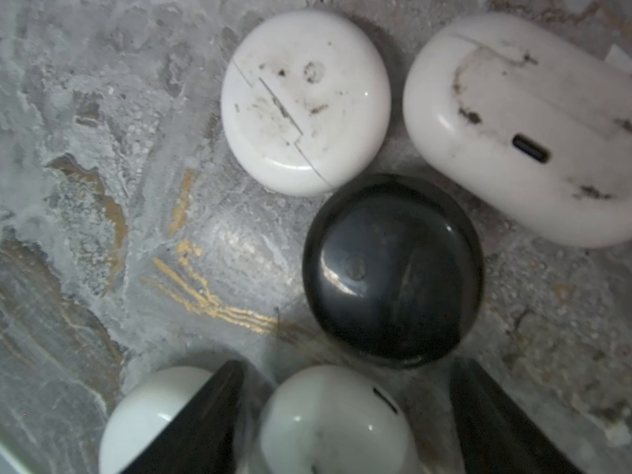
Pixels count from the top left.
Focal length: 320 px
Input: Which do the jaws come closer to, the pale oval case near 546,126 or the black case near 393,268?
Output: The black case.
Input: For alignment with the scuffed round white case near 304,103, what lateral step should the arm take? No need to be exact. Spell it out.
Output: Thirteen millimetres left.
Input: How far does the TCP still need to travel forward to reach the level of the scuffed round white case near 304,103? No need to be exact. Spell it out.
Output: Twenty-two millimetres.
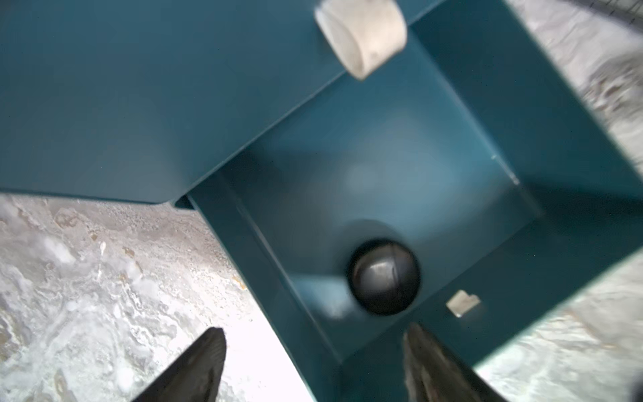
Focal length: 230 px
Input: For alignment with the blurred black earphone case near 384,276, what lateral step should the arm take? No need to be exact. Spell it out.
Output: Forty-four millimetres right.
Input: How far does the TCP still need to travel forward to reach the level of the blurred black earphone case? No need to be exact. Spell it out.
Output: Forty-seven millimetres.
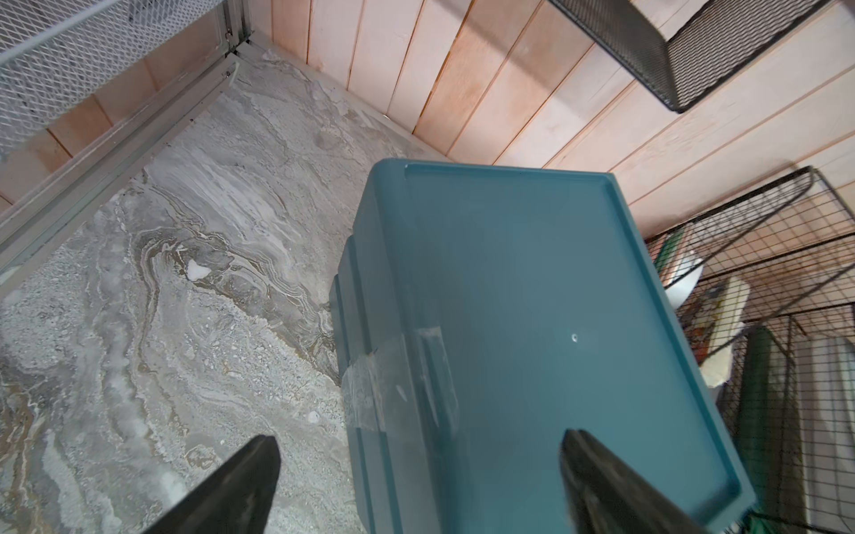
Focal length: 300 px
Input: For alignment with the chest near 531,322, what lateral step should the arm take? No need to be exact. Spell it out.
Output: Fifty-five millimetres right.
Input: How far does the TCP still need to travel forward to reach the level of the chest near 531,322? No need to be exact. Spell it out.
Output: Sixty millimetres.
